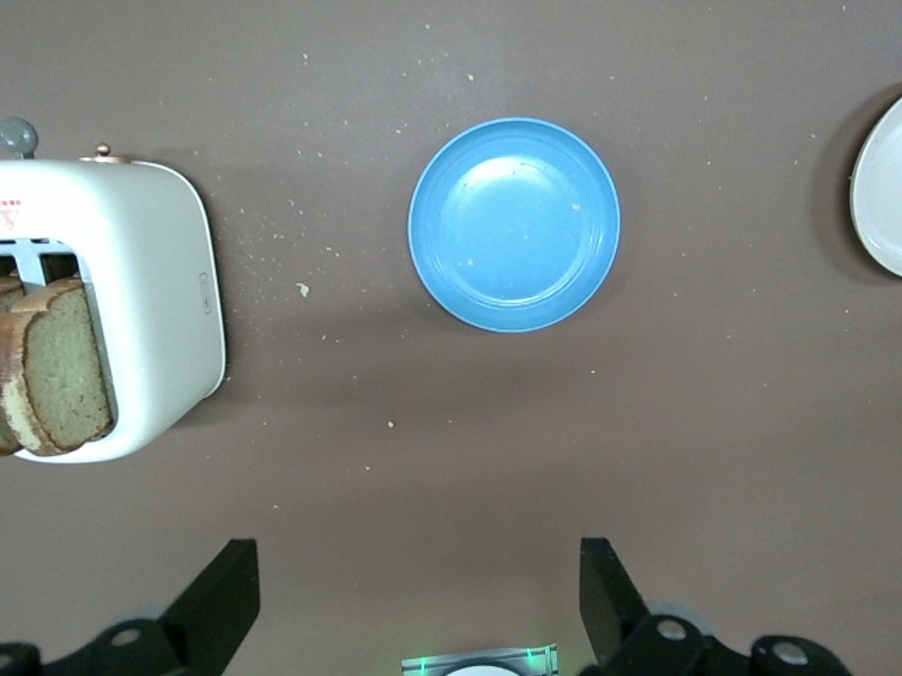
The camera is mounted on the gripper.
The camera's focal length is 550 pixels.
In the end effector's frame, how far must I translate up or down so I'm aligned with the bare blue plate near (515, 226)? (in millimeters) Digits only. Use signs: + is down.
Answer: -144
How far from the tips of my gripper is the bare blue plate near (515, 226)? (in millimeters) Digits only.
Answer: 409
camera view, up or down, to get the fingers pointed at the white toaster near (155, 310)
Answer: up
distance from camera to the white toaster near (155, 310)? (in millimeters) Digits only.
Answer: 406
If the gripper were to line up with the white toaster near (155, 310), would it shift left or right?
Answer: left
